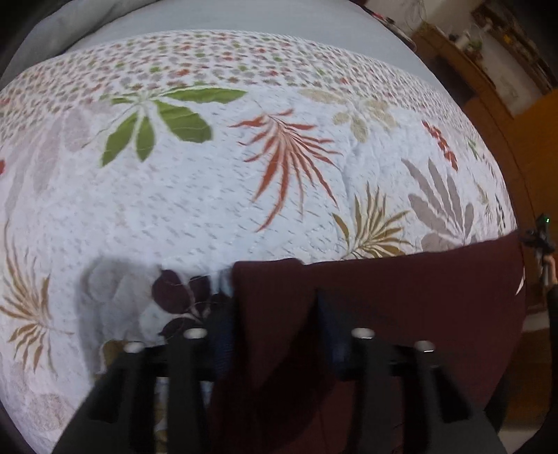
<question>So how far away from us is the surface at 314,55 in this picture (m)?</question>
<answer>Maybe 0.229 m.</answer>
<question>So is the surface at 370,241 further from the camera than 0.4 m, would you say?</question>
<answer>no</answer>
<question>Check the photo: how much farther is the surface at 383,94 than the surface at 314,327 (m)?</question>
<answer>Roughly 0.140 m.</answer>
<question>How far is the surface at 295,265 located from the surface at 269,375 (m)?</question>
<answer>It comes to 0.067 m.</answer>
<question>Compared with the surface at 269,375, is the surface at 295,265 farther from the camera?</question>
<answer>yes</answer>
<question>I'd like the distance from the camera to the surface at 195,89. Give it in m.</question>
<answer>Roughly 0.153 m.</answer>
<question>How far off is the surface at 383,94 from the surface at 314,327 (m)?</question>
<answer>Roughly 0.332 m in a straight line.</answer>
